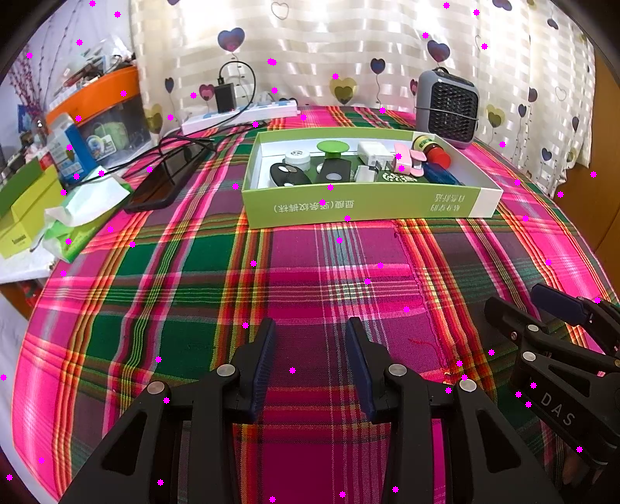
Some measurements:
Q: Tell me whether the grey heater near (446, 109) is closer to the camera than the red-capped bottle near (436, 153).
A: No
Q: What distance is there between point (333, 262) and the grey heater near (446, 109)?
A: 339 mm
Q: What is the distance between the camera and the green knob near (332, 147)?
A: 217 mm
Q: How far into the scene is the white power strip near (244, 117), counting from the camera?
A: 414 mm
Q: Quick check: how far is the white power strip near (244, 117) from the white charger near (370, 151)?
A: 323 mm
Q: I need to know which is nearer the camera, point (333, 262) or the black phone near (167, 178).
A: Point (333, 262)
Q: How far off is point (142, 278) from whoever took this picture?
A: 153 mm
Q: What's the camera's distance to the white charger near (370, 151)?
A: 234 mm
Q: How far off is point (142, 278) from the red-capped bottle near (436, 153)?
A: 326 mm
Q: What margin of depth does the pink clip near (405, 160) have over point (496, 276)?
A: 79 mm
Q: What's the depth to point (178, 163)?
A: 274 mm
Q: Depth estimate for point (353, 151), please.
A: 276 mm
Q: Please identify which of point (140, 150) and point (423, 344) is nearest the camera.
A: Point (423, 344)
